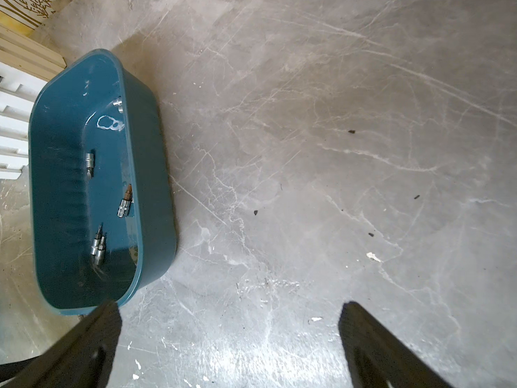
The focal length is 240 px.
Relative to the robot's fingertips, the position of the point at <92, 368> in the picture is lower.
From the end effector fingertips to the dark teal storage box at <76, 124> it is 338 millimeters.
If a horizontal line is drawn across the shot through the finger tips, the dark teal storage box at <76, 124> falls above it.
